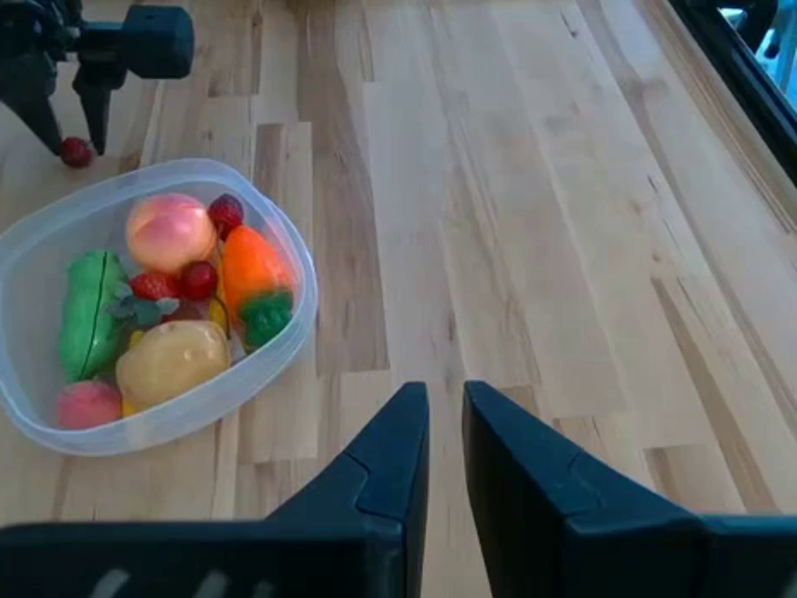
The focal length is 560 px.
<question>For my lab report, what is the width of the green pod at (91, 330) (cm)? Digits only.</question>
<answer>3.3</answer>
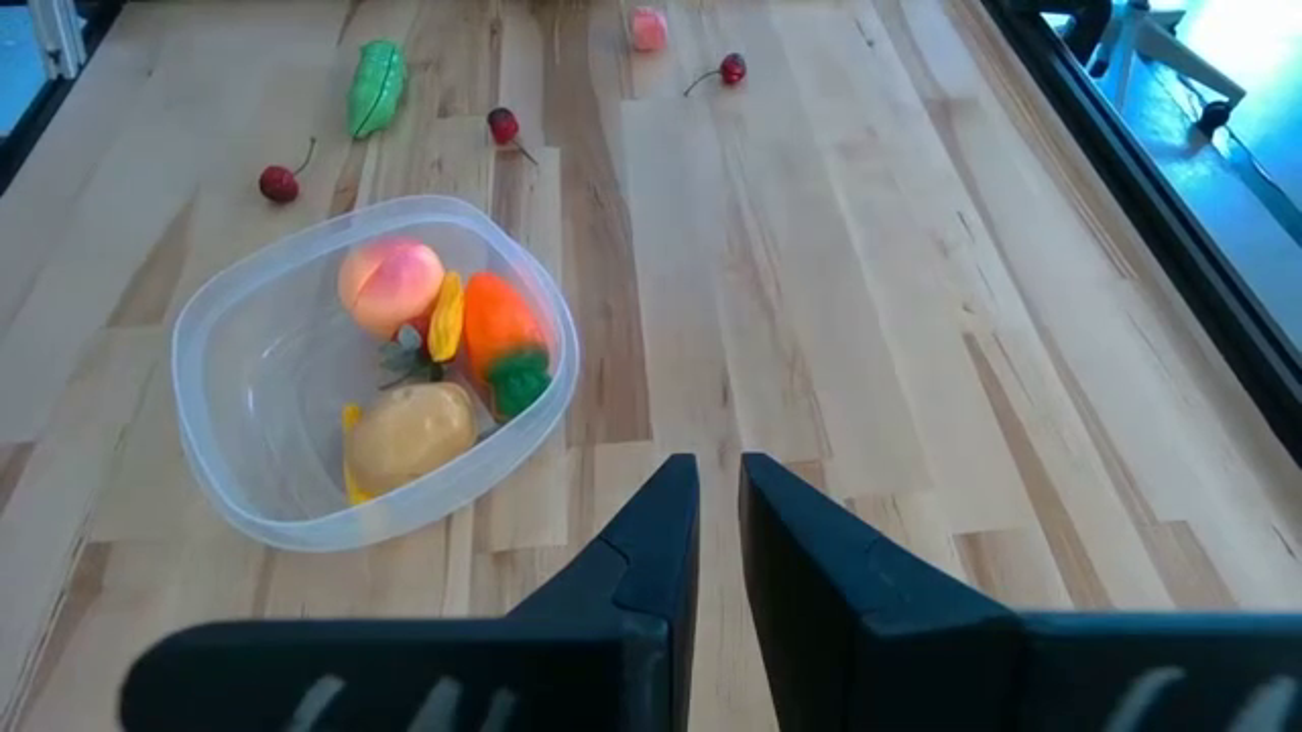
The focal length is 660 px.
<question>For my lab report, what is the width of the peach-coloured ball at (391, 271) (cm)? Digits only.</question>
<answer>5.2</answer>
